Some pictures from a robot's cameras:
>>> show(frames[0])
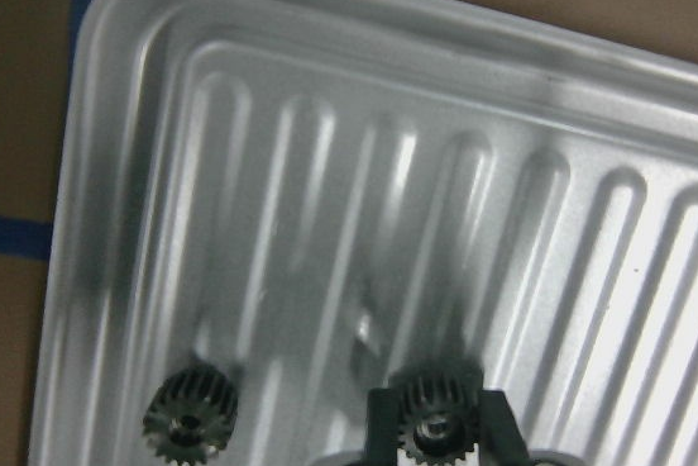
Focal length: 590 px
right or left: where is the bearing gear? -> Left.
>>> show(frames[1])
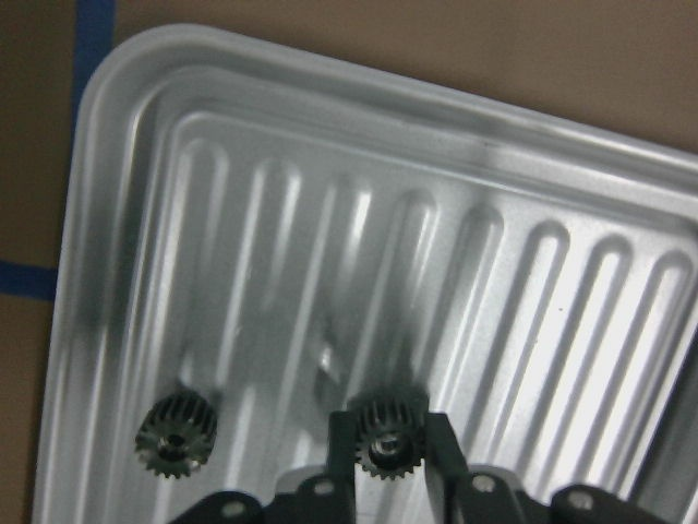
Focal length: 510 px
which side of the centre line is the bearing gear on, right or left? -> Left.
